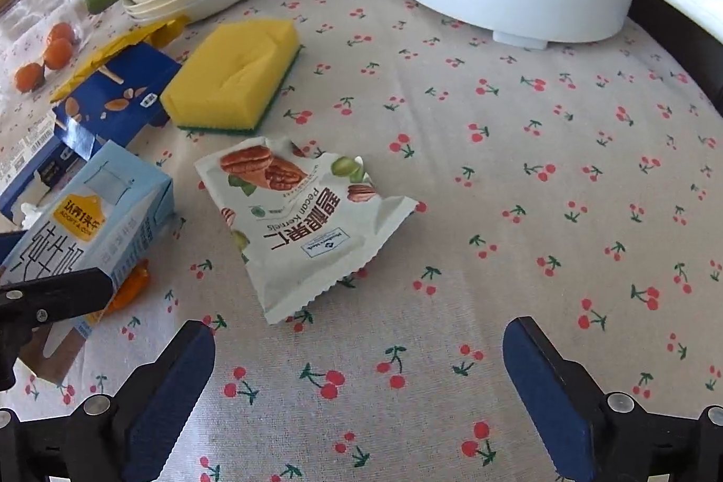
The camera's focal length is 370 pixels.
### Compute the depth of the torn white snack wrapper @ column 306, row 222 in camera coordinates.
[A] 449 mm
[B] 164 mm
[C] 99 mm
[D] 271 mm
B

### Looking at this photo, what's the depth of the yellow sponge @ column 227, row 84?
[A] 314 mm
[B] 193 mm
B

### 30 mm wide hole, the torn white snack wrapper @ column 306, row 222 pass or not
[A] No
[B] Yes
A

